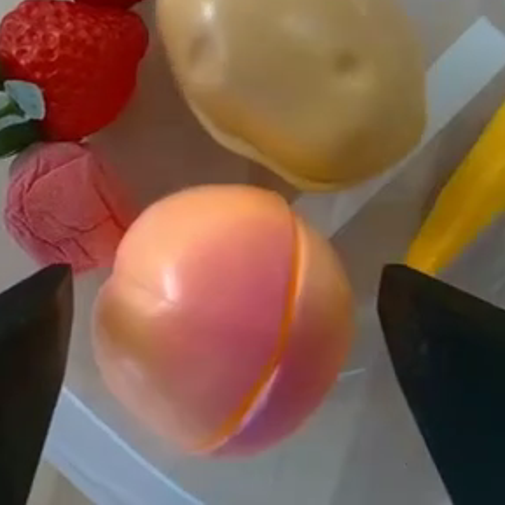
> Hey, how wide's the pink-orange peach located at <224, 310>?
4.5cm
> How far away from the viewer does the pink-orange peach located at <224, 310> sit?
9.3cm
